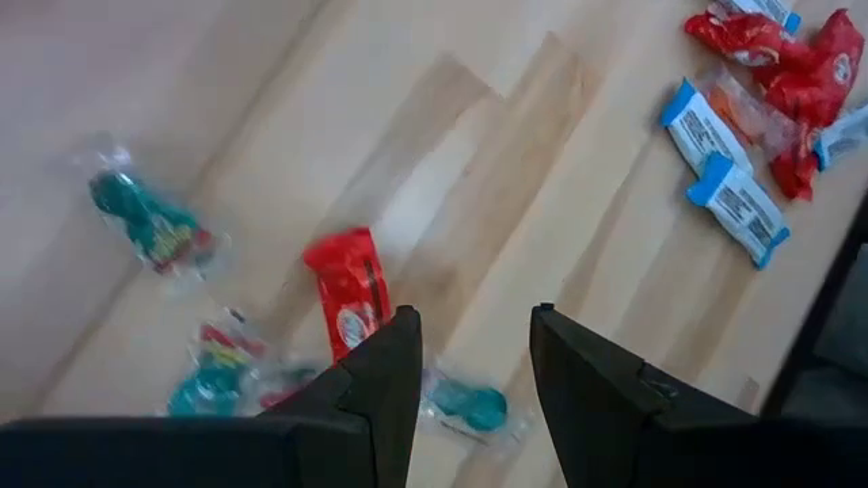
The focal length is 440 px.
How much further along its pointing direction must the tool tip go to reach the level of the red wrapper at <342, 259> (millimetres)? About 85 millimetres along the axis.
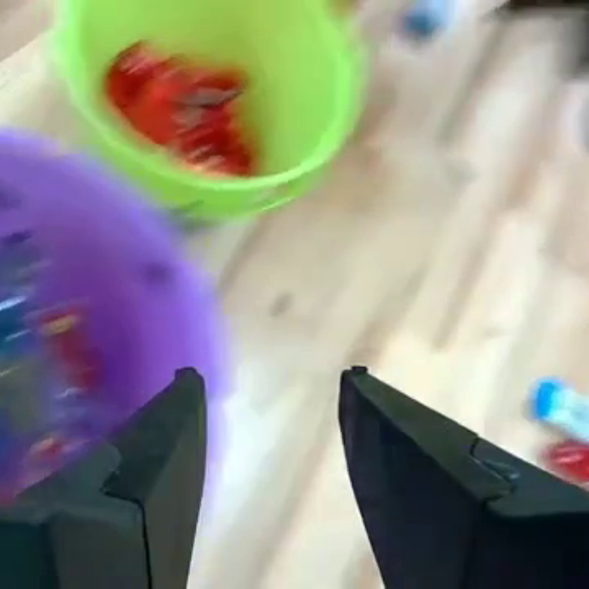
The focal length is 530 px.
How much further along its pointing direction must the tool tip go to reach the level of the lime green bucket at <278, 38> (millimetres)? About 245 millimetres along the axis.
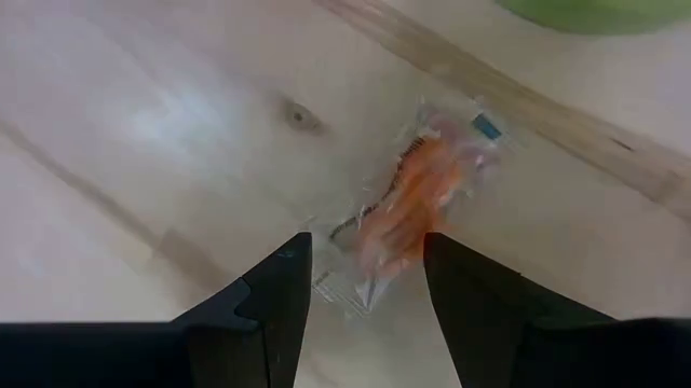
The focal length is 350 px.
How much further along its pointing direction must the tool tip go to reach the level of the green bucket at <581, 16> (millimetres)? About 21 millimetres along the axis.
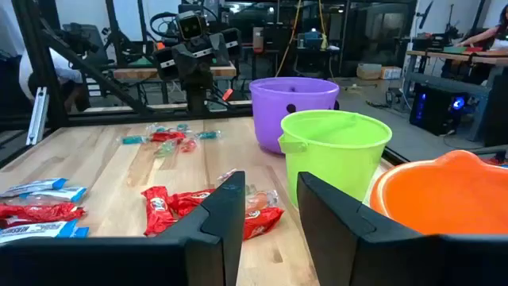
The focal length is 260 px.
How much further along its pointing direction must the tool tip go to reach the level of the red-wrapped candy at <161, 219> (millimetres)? About 177 millimetres along the axis.
